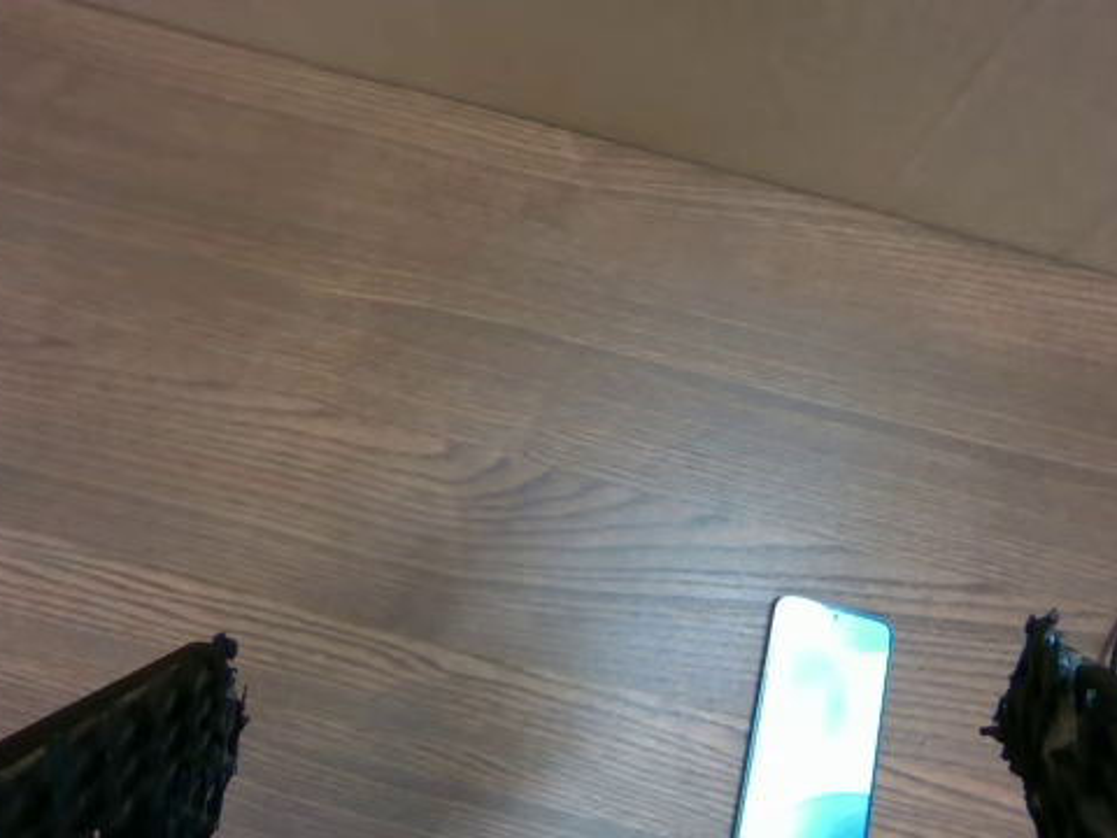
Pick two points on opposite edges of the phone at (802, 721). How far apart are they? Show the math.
Physical span ≈ 7.9 cm
Opposite edges: (752, 715), (881, 731)
Apparent span = sqrt((881 - 752)^2 + (731 - 715)^2) = 130 px
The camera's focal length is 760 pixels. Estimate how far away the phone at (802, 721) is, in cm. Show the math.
Distance from the camera = focal length * physical span / apparent span = 760 * 7.9 / 130 = 46.2 cm
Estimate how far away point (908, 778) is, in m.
0.452
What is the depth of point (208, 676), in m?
0.086
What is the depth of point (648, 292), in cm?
53.5
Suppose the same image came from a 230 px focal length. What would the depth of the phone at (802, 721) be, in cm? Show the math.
Distance from the camera = focal length * physical span / apparent span = 230 * 7.9 / 130 = 14.0 cm
